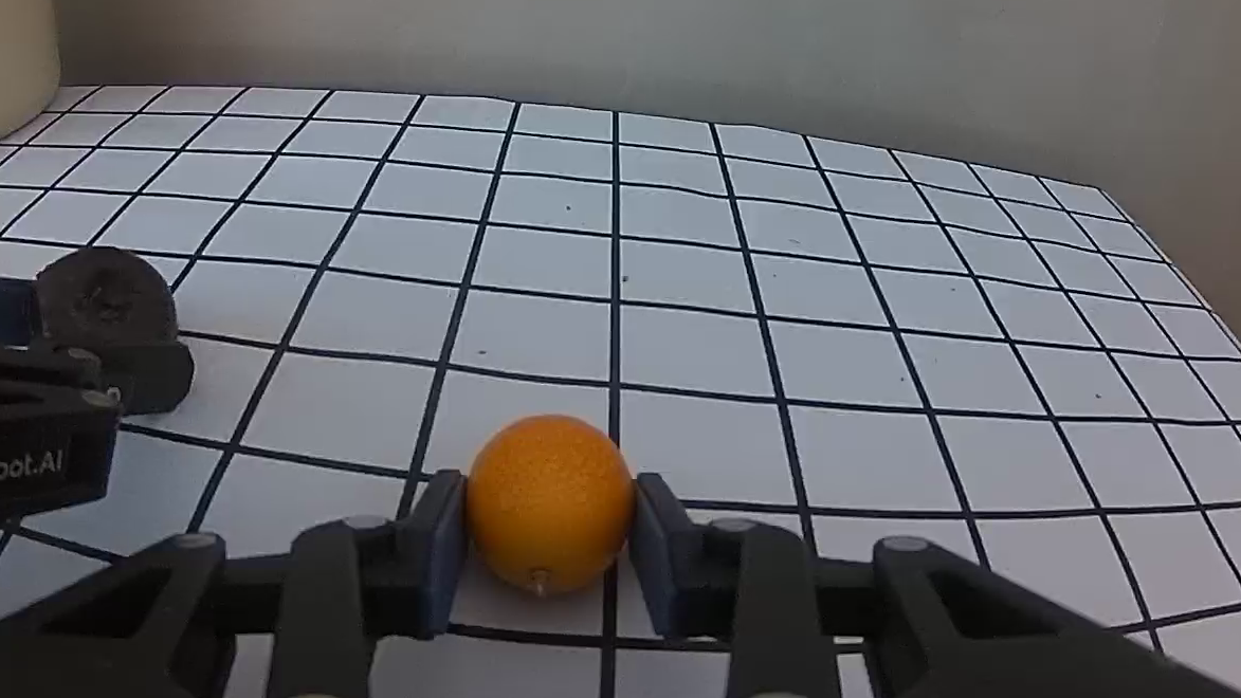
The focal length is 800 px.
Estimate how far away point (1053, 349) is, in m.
0.24
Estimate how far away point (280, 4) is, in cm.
38.2
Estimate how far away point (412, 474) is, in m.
0.18
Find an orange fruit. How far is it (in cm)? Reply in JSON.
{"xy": [548, 500], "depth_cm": 12.6}
